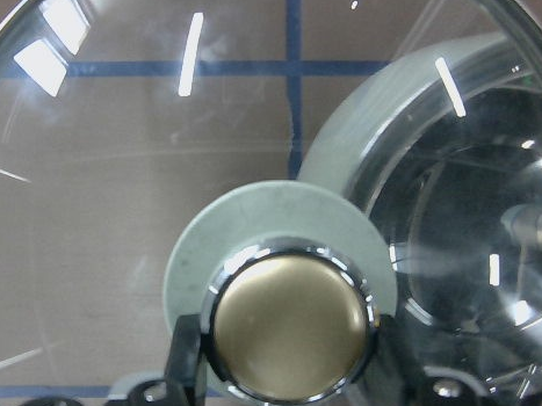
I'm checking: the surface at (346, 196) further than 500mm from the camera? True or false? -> False.
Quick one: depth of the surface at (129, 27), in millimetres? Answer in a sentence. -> The surface at (129, 27) sits 319mm from the camera.
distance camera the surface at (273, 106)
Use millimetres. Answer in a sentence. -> The picture puts the surface at (273, 106) at a depth of 363mm.
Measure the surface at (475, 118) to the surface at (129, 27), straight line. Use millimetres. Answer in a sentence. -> The distance from the surface at (475, 118) to the surface at (129, 27) is 207mm.
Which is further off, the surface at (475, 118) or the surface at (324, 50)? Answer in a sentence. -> Checking the surface at (475, 118) against the surface at (324, 50), the farther from the camera turns out to be the surface at (324, 50).
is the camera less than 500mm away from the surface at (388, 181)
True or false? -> True.
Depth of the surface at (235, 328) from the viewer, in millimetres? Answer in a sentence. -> The surface at (235, 328) is at a depth of 135mm.
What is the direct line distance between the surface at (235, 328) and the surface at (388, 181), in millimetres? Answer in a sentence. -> The estimated distance from the surface at (388, 181) to the surface at (235, 328) is 107mm.
